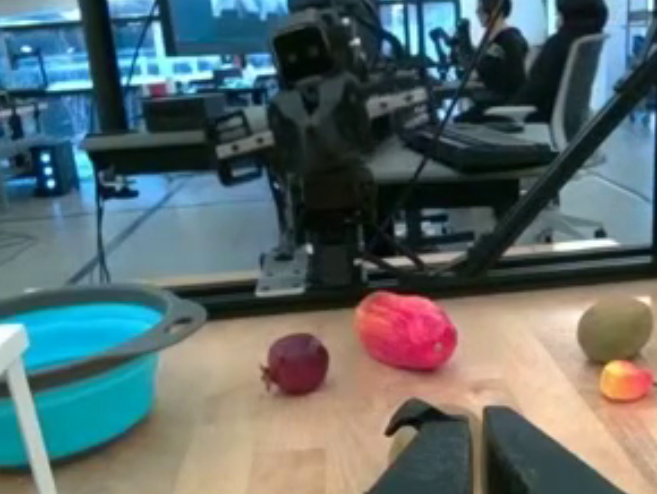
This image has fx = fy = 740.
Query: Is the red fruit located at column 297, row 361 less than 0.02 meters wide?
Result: No
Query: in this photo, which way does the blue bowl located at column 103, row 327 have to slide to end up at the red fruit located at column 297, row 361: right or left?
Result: right
